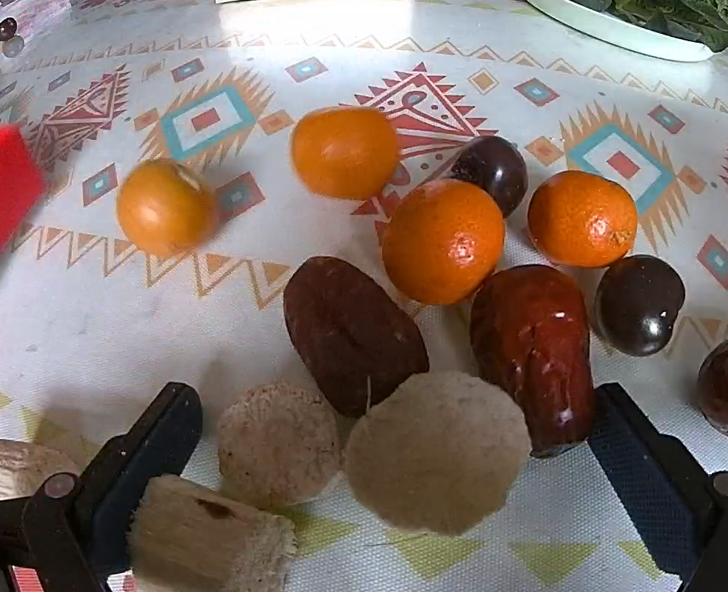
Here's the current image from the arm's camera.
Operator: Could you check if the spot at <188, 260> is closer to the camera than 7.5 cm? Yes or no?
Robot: no
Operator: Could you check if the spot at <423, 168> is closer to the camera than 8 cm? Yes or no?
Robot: no
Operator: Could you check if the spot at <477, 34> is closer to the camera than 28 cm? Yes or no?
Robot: yes
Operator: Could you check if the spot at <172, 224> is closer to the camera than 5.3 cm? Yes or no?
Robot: no
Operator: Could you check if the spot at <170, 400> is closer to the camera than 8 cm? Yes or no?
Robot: no
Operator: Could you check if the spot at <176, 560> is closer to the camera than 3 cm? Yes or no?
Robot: no
